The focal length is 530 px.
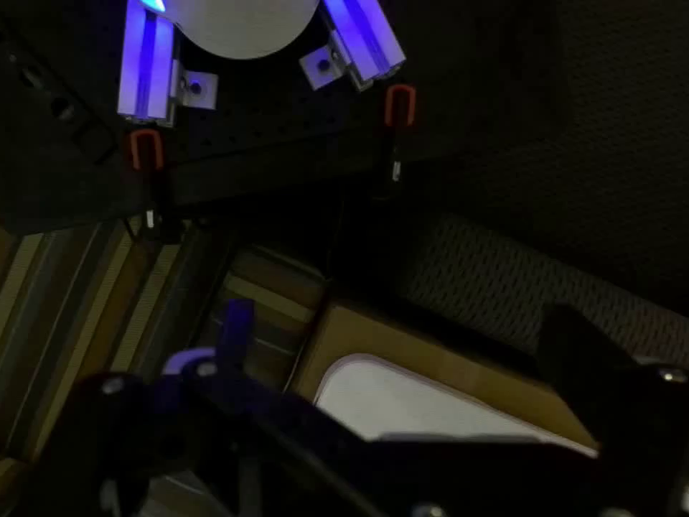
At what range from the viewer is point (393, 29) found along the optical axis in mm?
546

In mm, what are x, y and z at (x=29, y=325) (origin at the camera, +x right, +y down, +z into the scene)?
(-524, 112, 838)

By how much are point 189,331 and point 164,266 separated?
116 mm

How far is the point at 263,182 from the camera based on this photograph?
1.784ft

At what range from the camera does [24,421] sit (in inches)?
33.22

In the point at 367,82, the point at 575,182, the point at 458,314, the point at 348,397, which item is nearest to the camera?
the point at 367,82

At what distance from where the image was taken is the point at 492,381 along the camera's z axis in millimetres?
655

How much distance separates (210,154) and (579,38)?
585 millimetres

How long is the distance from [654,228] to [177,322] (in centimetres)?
75.5

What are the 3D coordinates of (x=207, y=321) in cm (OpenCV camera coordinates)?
(-18.1, 8.3, 68.1)

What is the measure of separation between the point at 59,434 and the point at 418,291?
60.6cm

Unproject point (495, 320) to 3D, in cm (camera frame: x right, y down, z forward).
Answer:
(18.9, 7.9, 68.1)

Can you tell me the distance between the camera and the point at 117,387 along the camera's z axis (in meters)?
0.102

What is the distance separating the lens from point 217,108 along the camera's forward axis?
53.1 centimetres

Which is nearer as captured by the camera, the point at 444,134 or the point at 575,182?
the point at 444,134

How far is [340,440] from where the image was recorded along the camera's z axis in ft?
0.284

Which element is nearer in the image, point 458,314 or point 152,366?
point 458,314

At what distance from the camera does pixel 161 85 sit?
0.484 m

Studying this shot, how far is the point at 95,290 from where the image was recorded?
845 mm

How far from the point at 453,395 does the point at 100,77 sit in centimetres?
52.4

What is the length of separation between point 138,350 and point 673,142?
35.07 inches

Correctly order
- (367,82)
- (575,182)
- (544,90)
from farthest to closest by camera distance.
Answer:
(575,182) → (544,90) → (367,82)

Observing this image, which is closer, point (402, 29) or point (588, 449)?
point (402, 29)
